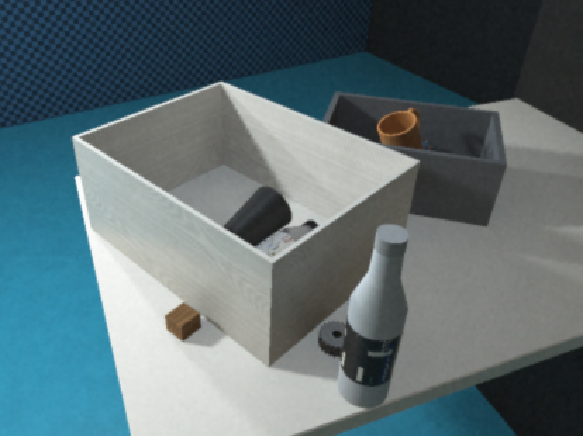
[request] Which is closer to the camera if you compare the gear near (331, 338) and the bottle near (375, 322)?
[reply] The bottle.
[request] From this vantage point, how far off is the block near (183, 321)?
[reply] 27.1 in.
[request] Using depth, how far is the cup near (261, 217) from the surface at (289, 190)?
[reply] 7.8 in.
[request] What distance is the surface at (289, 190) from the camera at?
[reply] 37.8 in.
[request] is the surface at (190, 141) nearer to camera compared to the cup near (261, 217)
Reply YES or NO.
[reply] NO.
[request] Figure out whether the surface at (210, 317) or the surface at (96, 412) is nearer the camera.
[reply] The surface at (210, 317).
